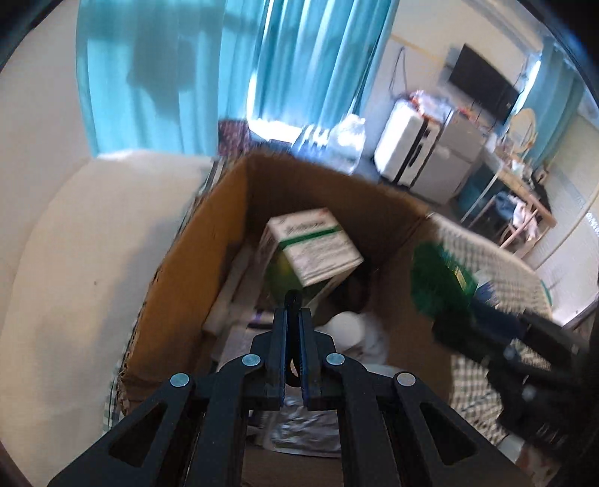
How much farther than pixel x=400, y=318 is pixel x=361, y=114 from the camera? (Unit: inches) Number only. 53.0
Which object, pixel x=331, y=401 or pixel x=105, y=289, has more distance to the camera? pixel x=105, y=289
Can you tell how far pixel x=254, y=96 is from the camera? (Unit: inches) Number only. 62.0
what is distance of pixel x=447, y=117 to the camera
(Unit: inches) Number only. 44.5
